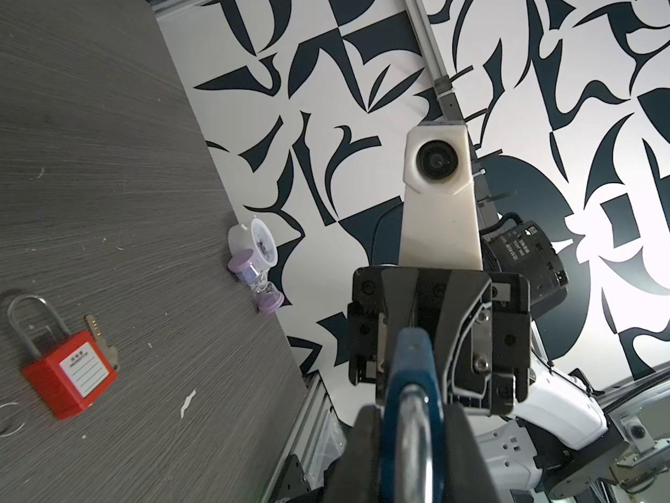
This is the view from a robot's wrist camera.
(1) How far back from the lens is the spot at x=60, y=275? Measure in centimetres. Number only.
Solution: 35.4
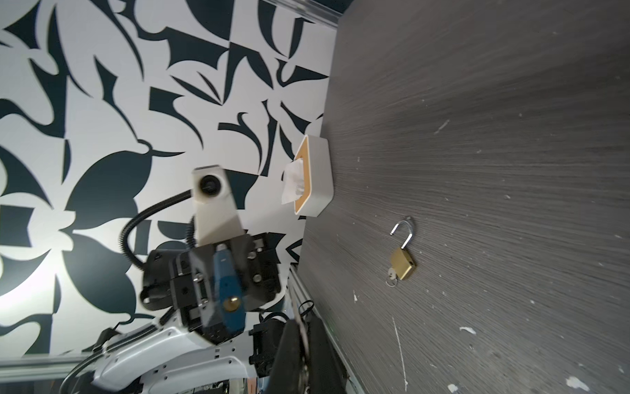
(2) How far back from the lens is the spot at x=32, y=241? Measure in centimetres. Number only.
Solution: 53.4
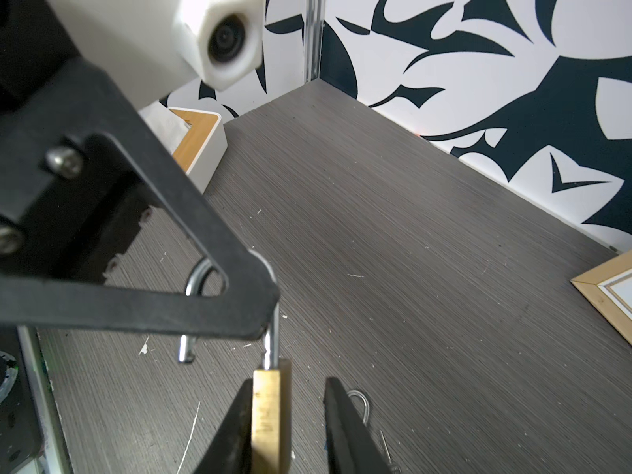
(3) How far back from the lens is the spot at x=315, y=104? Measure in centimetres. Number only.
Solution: 63.4
